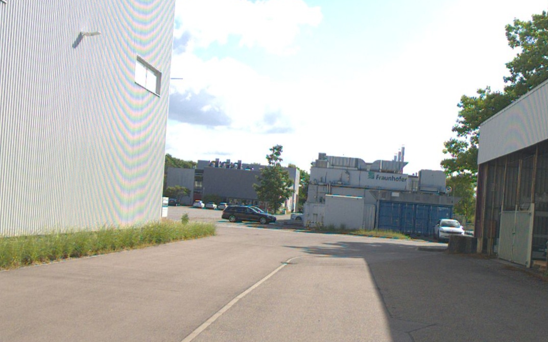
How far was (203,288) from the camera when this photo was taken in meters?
15.4

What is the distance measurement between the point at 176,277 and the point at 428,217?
50.1 metres

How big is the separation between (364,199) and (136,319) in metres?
61.4

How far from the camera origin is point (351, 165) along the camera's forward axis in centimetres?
7241

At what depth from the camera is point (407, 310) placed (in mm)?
13116

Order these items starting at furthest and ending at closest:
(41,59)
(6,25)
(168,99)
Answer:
1. (168,99)
2. (41,59)
3. (6,25)

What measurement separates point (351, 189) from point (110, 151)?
43.8 m

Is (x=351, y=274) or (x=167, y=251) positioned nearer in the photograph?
(x=351, y=274)

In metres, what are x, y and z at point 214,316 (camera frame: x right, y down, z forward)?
(-0.84, 2.00, 11.91)

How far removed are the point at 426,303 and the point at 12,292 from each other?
6.86 meters

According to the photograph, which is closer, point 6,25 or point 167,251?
point 6,25

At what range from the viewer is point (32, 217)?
23.1 meters

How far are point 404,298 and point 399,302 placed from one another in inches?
27.7

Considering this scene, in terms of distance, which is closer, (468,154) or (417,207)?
(468,154)

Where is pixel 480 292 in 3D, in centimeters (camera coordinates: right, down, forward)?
(436, 245, 1703)

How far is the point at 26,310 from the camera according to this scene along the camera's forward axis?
35.6 ft

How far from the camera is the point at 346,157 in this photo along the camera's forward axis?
72.4 m

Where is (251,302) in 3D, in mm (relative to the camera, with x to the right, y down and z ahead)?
(-365, 2074, 13626)

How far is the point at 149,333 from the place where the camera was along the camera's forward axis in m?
9.94

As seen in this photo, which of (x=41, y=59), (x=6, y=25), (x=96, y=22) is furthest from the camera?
(x=96, y=22)

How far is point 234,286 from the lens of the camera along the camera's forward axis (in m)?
16.3

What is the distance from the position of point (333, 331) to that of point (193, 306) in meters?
2.84

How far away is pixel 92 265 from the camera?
58.6 ft
